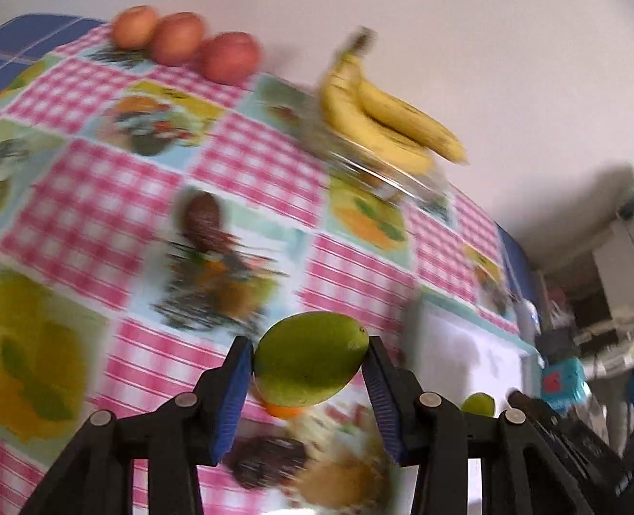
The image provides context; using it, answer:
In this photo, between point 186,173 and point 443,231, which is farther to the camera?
point 443,231

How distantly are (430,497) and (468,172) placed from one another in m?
0.529

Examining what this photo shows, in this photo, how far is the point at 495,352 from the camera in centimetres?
33.3

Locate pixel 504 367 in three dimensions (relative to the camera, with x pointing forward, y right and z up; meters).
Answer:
(0.333, 0.264, -0.151)

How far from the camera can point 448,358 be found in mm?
281

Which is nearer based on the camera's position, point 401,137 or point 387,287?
point 387,287

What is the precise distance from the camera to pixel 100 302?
0.155m

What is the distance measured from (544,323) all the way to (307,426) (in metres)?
0.607

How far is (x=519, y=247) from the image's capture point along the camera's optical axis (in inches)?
22.82

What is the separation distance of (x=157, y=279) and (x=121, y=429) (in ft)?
0.464

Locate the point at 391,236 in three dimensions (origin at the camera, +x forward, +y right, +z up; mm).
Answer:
(319, 82, 23)

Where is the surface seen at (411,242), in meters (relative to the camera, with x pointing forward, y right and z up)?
(0.335, 0.110, 0.018)

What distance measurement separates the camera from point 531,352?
1.160 ft

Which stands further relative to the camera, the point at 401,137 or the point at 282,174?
the point at 401,137

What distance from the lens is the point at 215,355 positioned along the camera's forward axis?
0.183 m

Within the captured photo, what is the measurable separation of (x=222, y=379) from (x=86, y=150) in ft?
0.783

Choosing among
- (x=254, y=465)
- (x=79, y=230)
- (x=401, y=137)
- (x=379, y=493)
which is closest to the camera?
(x=254, y=465)

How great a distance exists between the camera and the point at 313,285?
9.64 inches

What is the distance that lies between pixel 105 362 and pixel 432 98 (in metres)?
0.489

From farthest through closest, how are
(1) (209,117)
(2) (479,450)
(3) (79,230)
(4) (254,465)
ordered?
1. (1) (209,117)
2. (3) (79,230)
3. (4) (254,465)
4. (2) (479,450)

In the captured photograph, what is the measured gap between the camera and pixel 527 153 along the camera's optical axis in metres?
0.405

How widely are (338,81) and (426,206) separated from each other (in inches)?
8.87

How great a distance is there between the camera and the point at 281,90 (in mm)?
365
